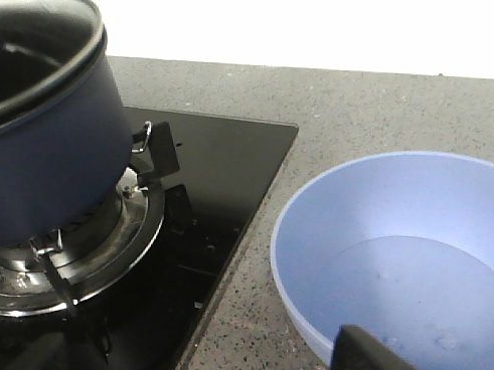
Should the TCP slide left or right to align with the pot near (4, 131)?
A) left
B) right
A) left
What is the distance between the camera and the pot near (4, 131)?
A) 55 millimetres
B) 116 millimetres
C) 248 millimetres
C) 248 millimetres
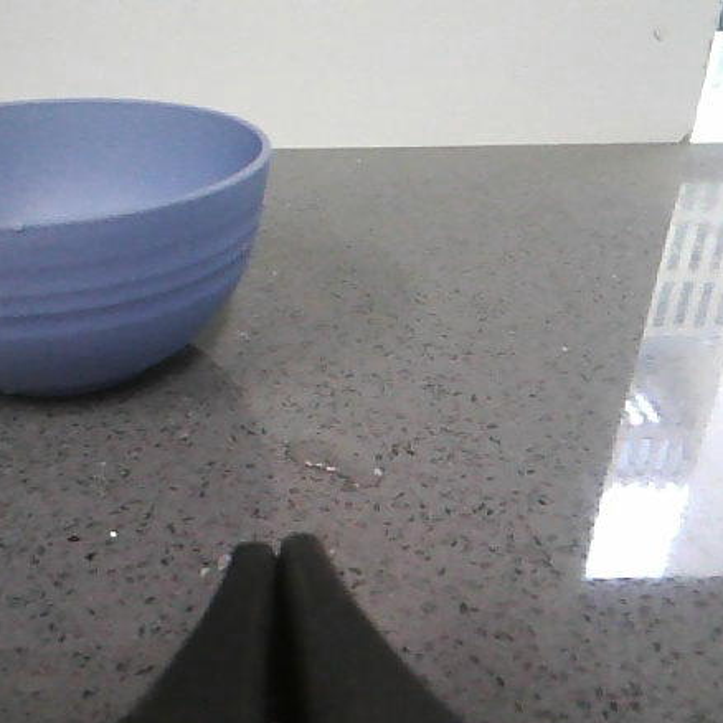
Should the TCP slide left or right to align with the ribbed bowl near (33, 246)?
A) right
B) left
B) left
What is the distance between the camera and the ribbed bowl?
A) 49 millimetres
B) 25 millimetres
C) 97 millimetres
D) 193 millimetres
D) 193 millimetres
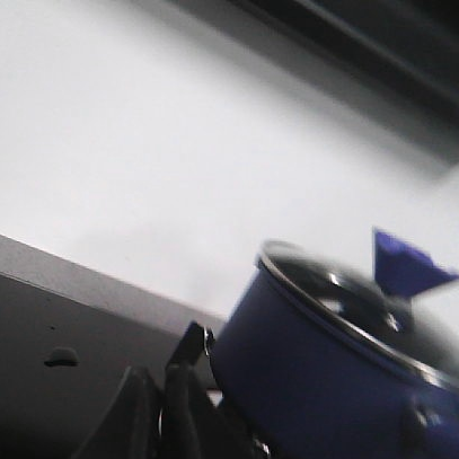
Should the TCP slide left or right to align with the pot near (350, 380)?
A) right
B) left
A) right
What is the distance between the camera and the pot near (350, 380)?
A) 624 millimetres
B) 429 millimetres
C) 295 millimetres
C) 295 millimetres
